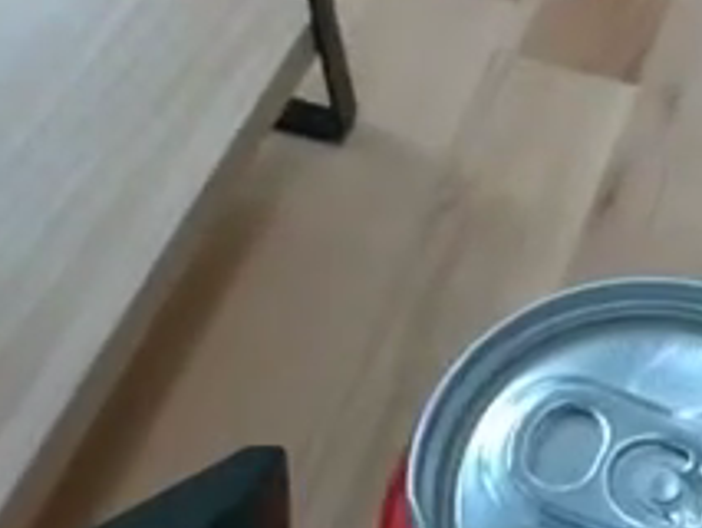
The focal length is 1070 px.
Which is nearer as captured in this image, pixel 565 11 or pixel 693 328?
pixel 693 328

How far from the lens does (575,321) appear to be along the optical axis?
0.428ft

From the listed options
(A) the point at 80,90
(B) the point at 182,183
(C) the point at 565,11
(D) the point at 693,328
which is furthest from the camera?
(C) the point at 565,11

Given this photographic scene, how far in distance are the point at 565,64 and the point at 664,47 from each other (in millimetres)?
30

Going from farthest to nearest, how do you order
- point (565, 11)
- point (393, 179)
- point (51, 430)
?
point (565, 11), point (393, 179), point (51, 430)

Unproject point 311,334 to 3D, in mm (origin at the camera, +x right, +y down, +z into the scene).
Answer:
(-9, 18, 273)

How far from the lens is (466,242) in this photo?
0.282m

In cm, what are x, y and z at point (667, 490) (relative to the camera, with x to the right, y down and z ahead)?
(3.6, 2.6, 11.7)

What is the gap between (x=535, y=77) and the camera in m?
0.312

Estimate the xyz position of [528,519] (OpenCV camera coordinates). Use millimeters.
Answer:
(20, 29, 119)

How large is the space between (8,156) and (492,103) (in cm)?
13.0

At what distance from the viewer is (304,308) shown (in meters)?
0.278

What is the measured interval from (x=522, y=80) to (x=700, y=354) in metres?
0.197

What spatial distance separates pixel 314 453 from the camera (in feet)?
0.833

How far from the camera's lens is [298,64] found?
0.270m

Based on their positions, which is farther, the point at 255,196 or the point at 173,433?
the point at 255,196

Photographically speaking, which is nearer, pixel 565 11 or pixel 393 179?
pixel 393 179

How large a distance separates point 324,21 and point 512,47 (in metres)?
0.072

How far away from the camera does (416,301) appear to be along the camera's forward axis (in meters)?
0.274

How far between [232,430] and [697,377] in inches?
6.09

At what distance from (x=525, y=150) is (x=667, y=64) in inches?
2.11

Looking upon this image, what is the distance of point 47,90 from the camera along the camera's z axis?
10.59 inches

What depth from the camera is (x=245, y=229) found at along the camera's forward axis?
29.5cm
